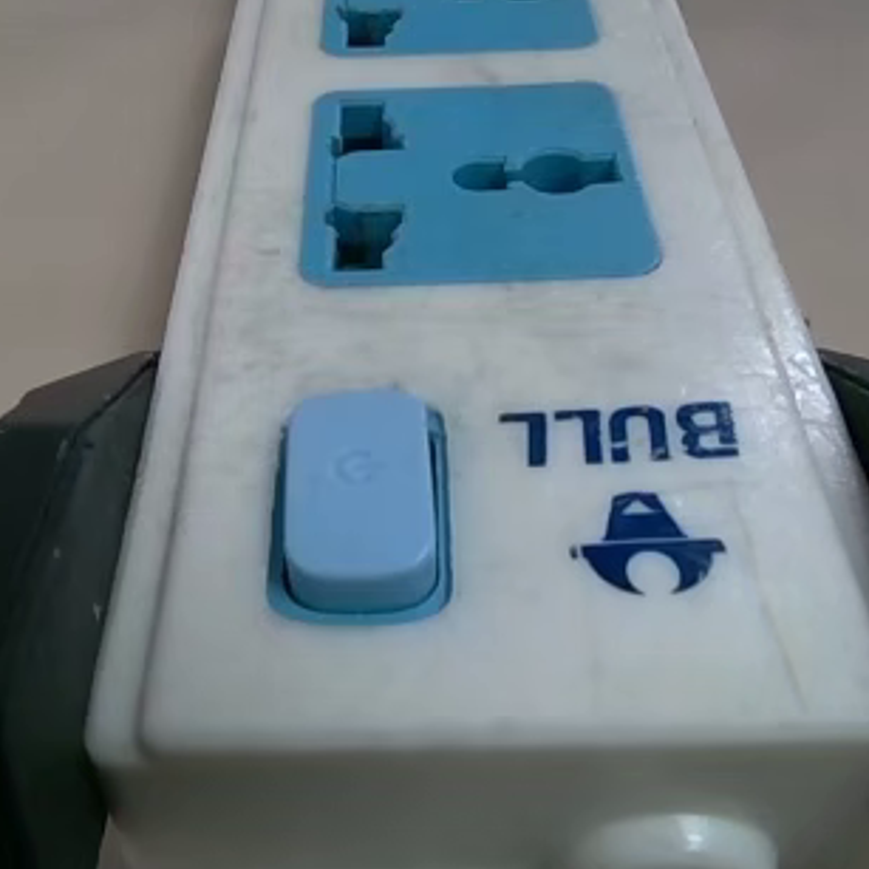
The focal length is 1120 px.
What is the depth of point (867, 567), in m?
0.07
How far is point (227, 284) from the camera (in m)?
0.10
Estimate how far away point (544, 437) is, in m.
0.09
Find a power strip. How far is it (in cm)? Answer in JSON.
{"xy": [513, 626], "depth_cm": 7.4}
